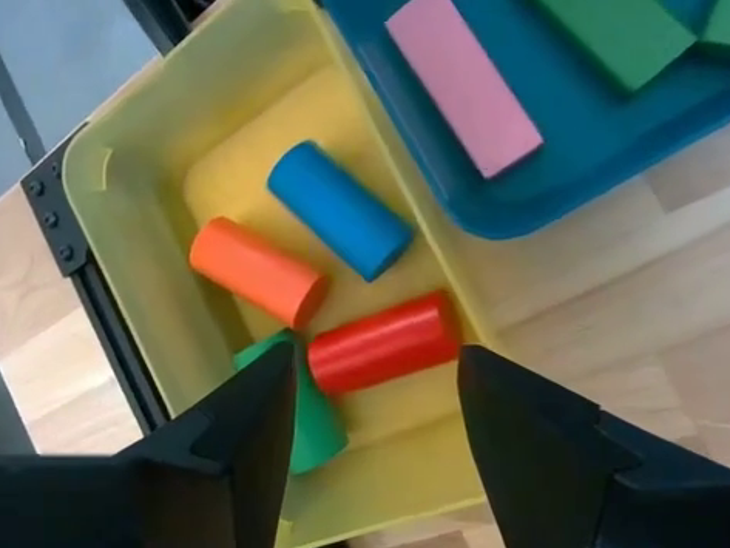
1. Find the depth of the pink bar near column 462, row 82. Report lengths in mm.
Approximately 196 millimetres.
2. At what distance from the camera does point column 721, row 152 appear in mm?
Maybe 189 millimetres.
3. is the camera less than 500 millimetres away from the yellow tray near column 122, row 198
Yes.
4. Work out how far the teal tray near column 562, row 167 is from the camera's viewpoint. Report lengths in mm.
The camera is 202 millimetres from the teal tray near column 562, row 167.
5. Is point column 661, row 73 more distant from the camera than 400 millimetres?
No.
